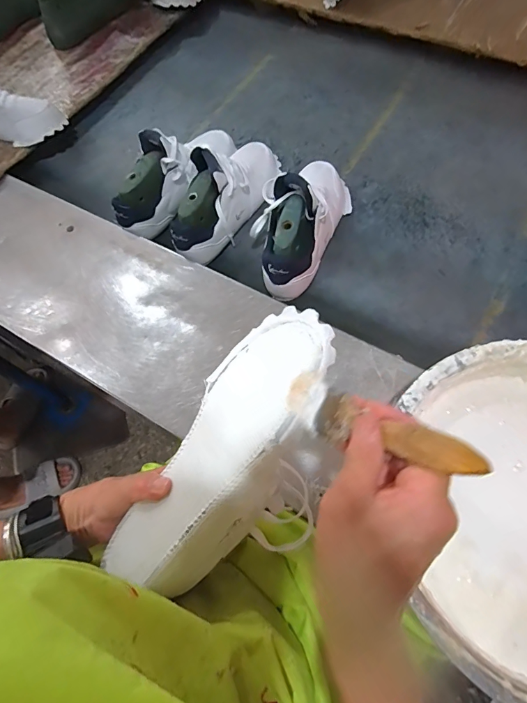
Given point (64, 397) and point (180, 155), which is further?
point (64, 397)

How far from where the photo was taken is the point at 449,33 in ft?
2.771

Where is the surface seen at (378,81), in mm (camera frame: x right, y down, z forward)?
(245, -574, 835)

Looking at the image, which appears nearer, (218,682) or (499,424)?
(218,682)

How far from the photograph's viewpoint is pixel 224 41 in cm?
92.9

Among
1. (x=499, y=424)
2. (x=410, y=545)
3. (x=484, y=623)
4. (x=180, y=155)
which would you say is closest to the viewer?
(x=410, y=545)

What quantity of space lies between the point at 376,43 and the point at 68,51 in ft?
2.278

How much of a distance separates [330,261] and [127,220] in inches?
13.53

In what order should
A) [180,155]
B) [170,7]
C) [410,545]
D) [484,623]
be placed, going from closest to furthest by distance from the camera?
1. [410,545]
2. [484,623]
3. [180,155]
4. [170,7]

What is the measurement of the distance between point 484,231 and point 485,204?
0.201 feet

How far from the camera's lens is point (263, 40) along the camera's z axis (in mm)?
928

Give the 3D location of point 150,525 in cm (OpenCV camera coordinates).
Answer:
(-9.5, 14.6, 33.0)

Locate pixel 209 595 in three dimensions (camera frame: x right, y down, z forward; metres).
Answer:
(-0.052, 0.236, 0.379)

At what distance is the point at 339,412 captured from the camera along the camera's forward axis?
26.6cm

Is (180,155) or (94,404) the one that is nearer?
(180,155)

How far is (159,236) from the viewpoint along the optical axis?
0.701 meters

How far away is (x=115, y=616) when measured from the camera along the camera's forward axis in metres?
0.234

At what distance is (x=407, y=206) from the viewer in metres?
0.690

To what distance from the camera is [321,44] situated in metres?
0.901

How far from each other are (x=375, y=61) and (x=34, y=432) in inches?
54.44

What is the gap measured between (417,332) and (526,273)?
0.220 m

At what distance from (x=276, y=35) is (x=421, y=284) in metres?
0.750

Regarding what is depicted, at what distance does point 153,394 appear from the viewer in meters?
0.548
